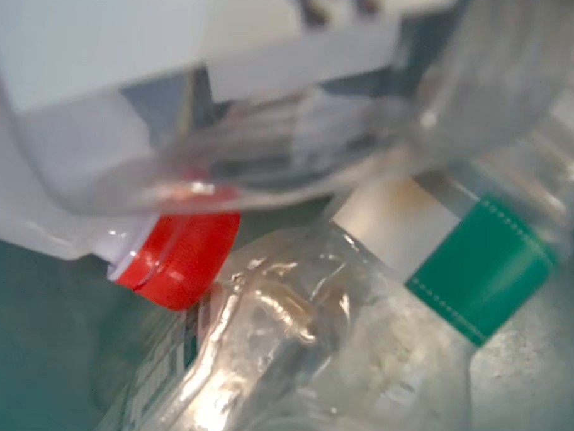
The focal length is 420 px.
Prompt: depth of the surface at (x=75, y=269)
Report lengths in millimetres. Number only.
Response: 119

Prompt: If you stretched a string from the surface at (x=493, y=410) straight to the surface at (x=58, y=220), how long would it be? Report lengths in millimetres. Number only.
Response: 144

Prompt: What's the distance to the surface at (x=106, y=365) from the camera position? Report lengths in millimetres. Number only.
Response: 133

Prompt: The surface at (x=106, y=413) is how far from the surface at (x=75, y=269)? Report lengths in millimetres. Number only.
Response: 55

Prompt: Is the surface at (x=493, y=410) less than 300 mm out from the lens? (Y/N)
Response: Y

Prompt: The surface at (x=106, y=413) is how far from the camera? Report lengths in millimetres. Number only.
Response: 140

